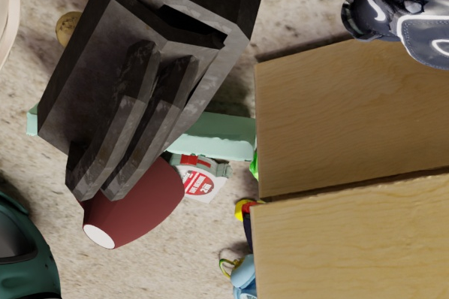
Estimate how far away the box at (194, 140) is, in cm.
62.1
